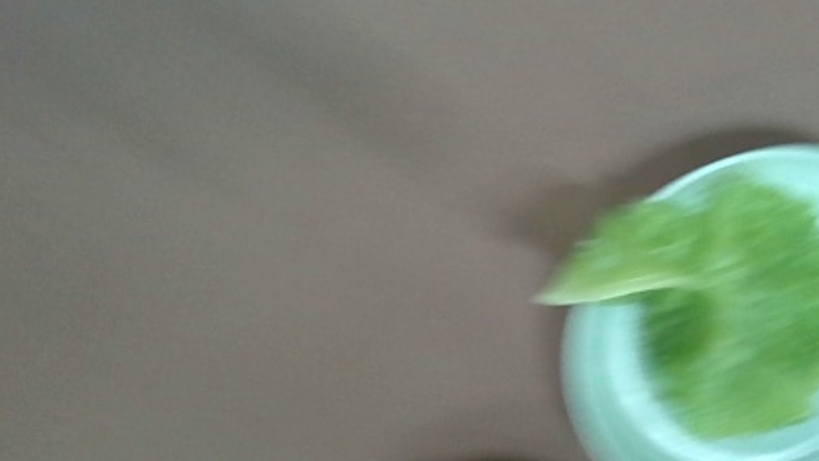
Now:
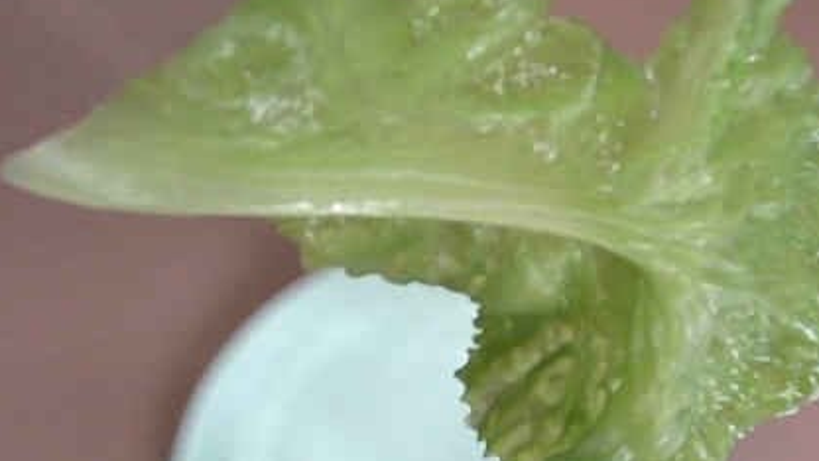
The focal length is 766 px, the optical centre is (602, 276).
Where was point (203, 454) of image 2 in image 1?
[590, 326]
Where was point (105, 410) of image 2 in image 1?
[513, 301]
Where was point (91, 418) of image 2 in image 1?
[505, 307]
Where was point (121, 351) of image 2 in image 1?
[519, 257]
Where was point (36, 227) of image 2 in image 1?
[457, 173]
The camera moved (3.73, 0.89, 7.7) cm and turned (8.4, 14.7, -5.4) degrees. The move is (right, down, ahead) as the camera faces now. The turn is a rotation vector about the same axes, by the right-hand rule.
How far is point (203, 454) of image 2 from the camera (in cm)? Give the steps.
Same point in image 1: (590, 326)
Lens distortion: small
Corrected for the turn = (590, 326) rotated by (-8.4, -14.7, 5.4) degrees = (375, 434)
Shift in x = 375 - 203 = 172 px
Pixels from centre = 375 - 602 = -227 px
Depth = (focal length · move right - pixels from centre · move ahead) / shift = (766 · 3.73 - (-227) · 7.7) / 172 = (2857.18 - (-1747.9)) / 172 = 4605.08 / 172 = 26.8 cm
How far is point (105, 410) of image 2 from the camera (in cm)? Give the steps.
Same point in image 1: (513, 301)
Lens distortion: small
Corrected for the turn = (513, 301) rotated by (-8.4, -14.7, 5.4) degrees = (292, 402)
Shift in x = 292 - 105 = 187 px
Pixels from centre = 292 - 602 = -310 px
Depth = (focal length · move right - pixels from centre · move ahead) / shift = (766 · 3.73 - (-310) · 7.7) / 187 = (2857.18 - (-2387)) / 187 = 5244.18 / 187 = 28.0 cm
